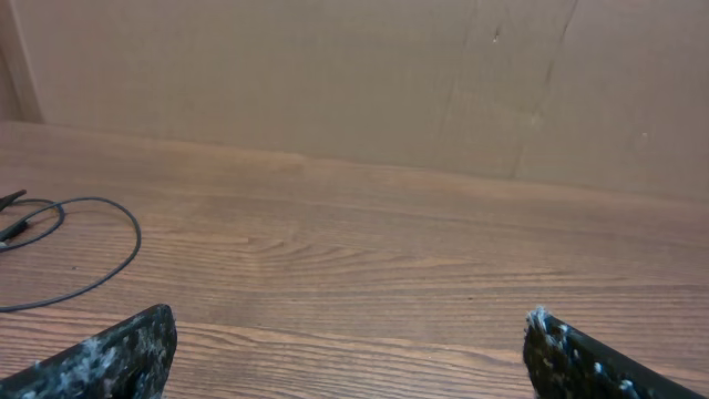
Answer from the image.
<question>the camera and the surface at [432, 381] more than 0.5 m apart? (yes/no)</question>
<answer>No</answer>
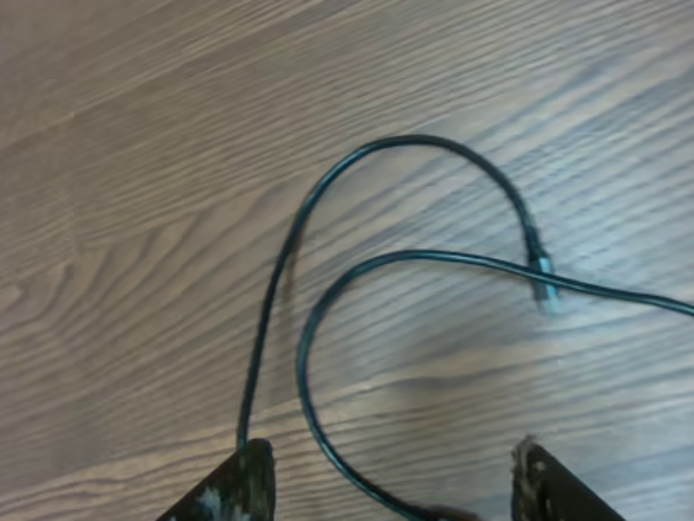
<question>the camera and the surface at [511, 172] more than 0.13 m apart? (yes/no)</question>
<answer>Yes</answer>
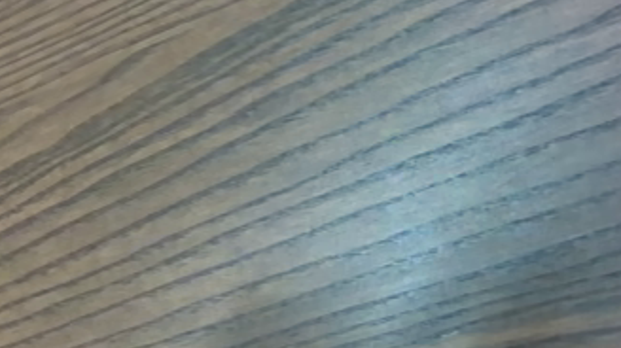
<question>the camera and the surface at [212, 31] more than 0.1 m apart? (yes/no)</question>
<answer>Yes</answer>
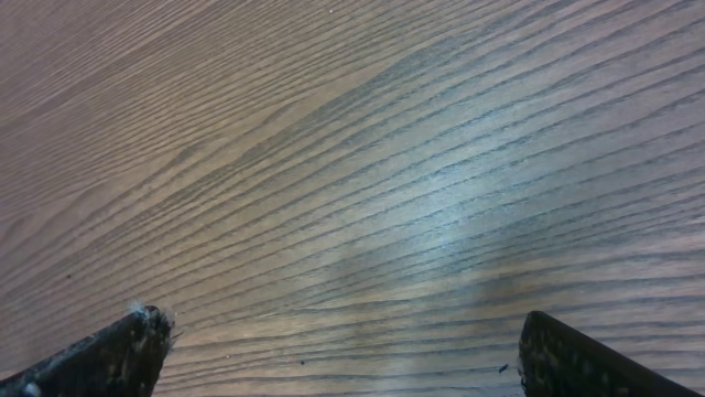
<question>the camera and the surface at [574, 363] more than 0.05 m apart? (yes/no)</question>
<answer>Yes</answer>
